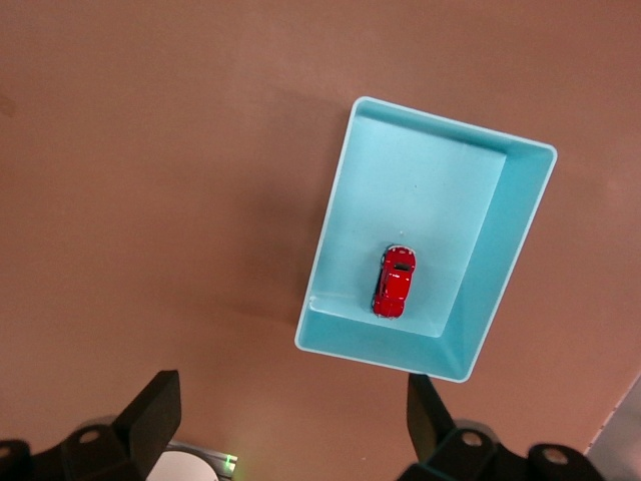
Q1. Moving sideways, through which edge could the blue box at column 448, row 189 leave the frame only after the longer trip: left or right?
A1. Left.

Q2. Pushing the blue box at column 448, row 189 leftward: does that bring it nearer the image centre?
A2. Yes.

